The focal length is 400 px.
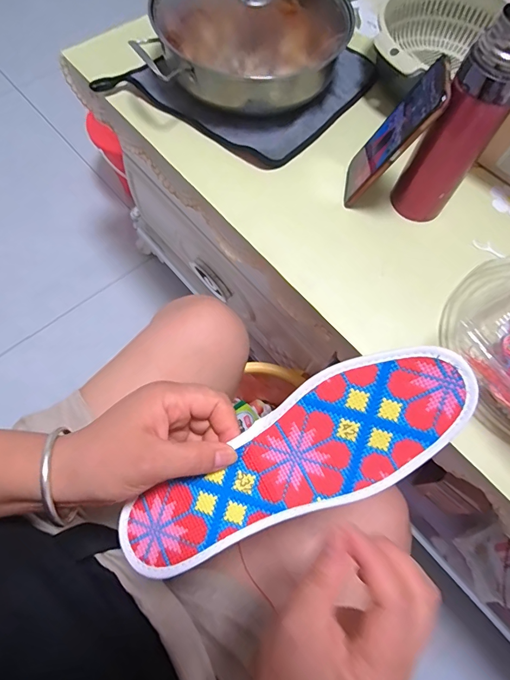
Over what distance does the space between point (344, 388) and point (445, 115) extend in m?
0.329

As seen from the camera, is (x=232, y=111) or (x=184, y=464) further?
(x=232, y=111)

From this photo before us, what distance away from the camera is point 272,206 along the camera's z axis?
20.41 inches

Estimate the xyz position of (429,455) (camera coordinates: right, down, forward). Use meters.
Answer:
(0.111, 0.074, 0.254)

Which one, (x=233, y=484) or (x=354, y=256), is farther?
(x=354, y=256)

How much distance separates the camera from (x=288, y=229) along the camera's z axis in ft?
1.665

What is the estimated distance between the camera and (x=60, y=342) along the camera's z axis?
3.211 feet

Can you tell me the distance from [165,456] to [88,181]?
3.833 feet

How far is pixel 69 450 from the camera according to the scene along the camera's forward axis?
255 millimetres

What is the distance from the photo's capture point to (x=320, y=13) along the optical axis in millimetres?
556

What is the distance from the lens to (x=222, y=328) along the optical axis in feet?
1.432

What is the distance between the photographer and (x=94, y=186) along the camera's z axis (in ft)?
3.893

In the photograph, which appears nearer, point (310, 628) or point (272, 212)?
point (310, 628)

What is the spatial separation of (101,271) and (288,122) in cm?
81.9

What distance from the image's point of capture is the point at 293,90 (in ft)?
1.718

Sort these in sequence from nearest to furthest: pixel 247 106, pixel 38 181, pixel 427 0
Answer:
pixel 247 106, pixel 427 0, pixel 38 181

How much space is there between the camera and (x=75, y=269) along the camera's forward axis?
3.842 ft

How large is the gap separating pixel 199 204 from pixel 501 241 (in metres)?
0.399

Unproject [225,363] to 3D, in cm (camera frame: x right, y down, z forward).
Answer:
(-3.2, 2.6, 43.6)

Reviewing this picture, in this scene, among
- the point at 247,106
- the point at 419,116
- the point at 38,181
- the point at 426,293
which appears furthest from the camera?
the point at 38,181

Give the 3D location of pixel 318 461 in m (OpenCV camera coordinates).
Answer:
(0.043, 0.082, 0.268)

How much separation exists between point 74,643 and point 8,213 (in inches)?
46.65

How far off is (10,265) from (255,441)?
44.76 inches
